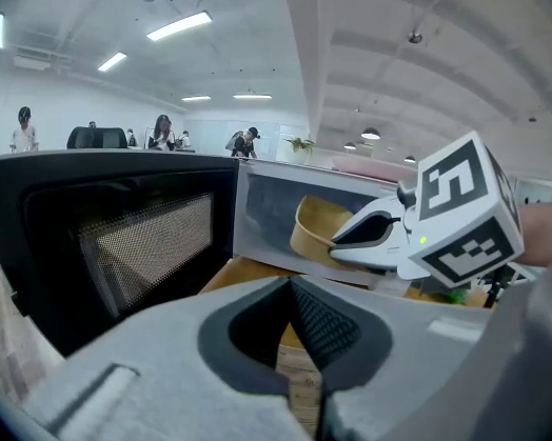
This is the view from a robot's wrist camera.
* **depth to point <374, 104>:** 311.9 centimeters.
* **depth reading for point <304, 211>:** 32.2 centimeters.
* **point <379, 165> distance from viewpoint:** 28.3 centimeters.
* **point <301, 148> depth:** 38.1 centimeters.
